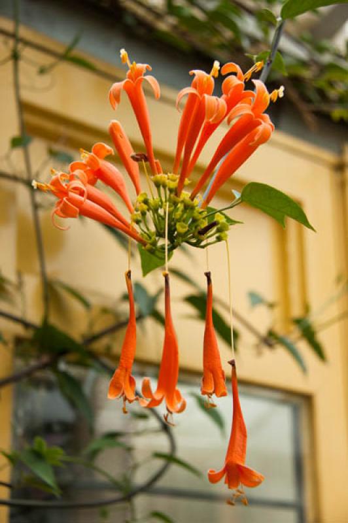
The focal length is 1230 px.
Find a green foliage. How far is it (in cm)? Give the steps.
Location: (273, 203)
Opposite edges: (244, 187), (314, 229)
Apparent size = sqrt((314 - 244)**2 + (229 - 187)**2) = 82 px
Actual size ~ 3.9 cm
Depth = focal length * actual size / apparent size = 1230 * 3.9 / 82 = 58.5 cm
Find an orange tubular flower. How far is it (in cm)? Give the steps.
Location: (166, 367)
Opposite edges: (166, 418), (167, 274)
Apparent size = sqrt((167 - 166)**2 + (418 - 274)**2) = 144 px
Actual size ~ 6.2 cm
Depth = focal length * actual size / apparent size = 1230 * 6.2 / 144 = 53.0 cm
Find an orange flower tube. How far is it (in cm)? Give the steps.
Location: (125, 357)
Opposite edges: (123, 410), (129, 270)
Apparent size = sqrt((129 - 123)**2 + (410 - 270)**2) = 140 px
Actual size ~ 6.2 cm
Depth = focal length * actual size / apparent size = 1230 * 6.2 / 140 = 54.5 cm
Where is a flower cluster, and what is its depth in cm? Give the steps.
Location: (174, 219)
Opposite edges: (148, 66), (210, 481)
Apparent size = sqrt((210 - 148)**2 + (481 - 66)**2) = 420 px
Actual size ~ 19.9 cm
Depth = focal length * actual size / apparent size = 1230 * 19.9 / 420 = 58.3 cm
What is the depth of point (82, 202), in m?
0.57
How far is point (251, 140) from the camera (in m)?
0.58
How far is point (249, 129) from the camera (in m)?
0.57
